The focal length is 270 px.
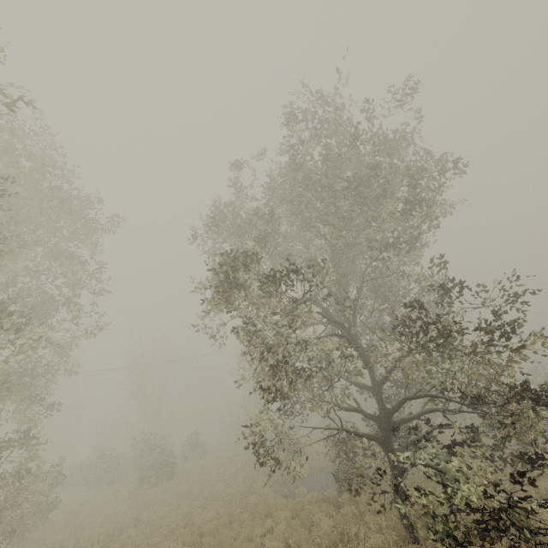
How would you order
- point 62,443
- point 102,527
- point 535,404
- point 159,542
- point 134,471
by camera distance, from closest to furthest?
point 535,404 → point 159,542 → point 102,527 → point 134,471 → point 62,443

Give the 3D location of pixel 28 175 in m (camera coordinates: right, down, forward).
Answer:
(-10.00, -4.00, 11.17)

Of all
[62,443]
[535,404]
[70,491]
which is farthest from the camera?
[62,443]

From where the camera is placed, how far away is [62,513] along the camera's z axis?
17391 millimetres

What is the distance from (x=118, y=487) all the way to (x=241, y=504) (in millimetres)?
15521

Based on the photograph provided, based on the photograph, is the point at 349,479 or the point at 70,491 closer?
the point at 349,479

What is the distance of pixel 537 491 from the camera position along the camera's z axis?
1038 cm

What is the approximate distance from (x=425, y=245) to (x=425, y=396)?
4707 mm

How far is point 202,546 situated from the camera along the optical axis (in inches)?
431

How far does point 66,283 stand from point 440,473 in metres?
15.8

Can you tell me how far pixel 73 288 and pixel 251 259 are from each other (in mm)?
9542

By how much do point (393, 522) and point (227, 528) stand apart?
23.7ft

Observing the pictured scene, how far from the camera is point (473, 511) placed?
5574mm

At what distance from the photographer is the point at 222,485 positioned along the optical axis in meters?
17.6

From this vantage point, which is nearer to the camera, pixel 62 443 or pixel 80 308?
pixel 80 308

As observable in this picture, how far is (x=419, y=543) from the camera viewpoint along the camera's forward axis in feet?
25.7

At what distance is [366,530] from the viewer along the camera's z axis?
921 centimetres

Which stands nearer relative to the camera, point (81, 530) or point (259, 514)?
point (259, 514)

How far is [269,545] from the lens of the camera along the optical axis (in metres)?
9.43

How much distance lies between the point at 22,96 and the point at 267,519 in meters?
16.4
